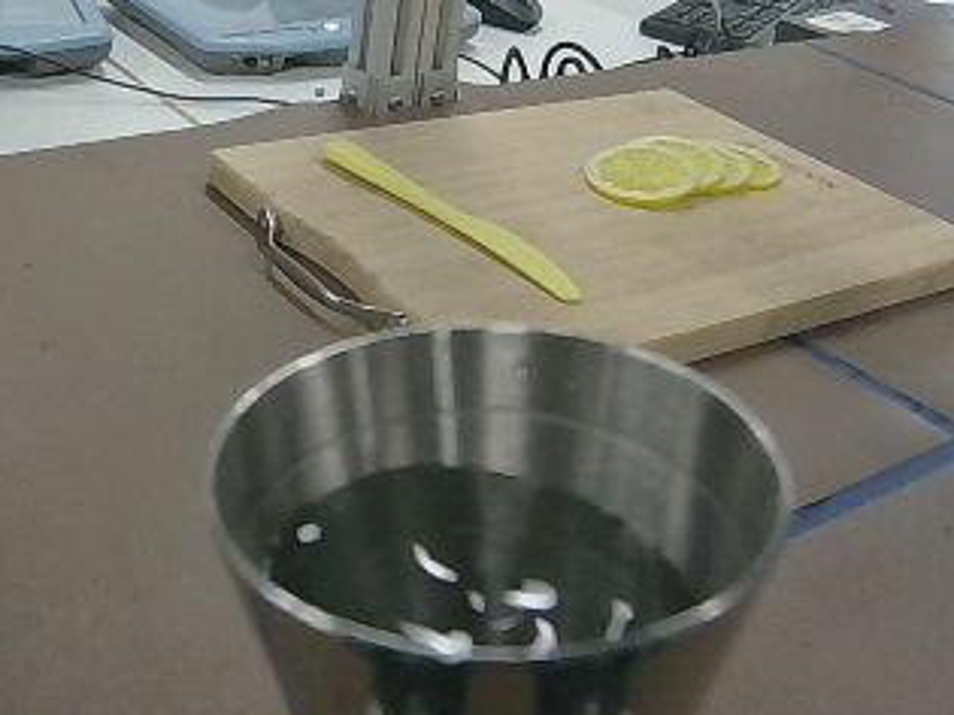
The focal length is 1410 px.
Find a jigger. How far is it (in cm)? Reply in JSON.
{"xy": [501, 537], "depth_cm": 21.5}
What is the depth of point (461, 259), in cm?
62.4
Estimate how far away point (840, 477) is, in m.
0.534
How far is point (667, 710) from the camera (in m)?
0.181
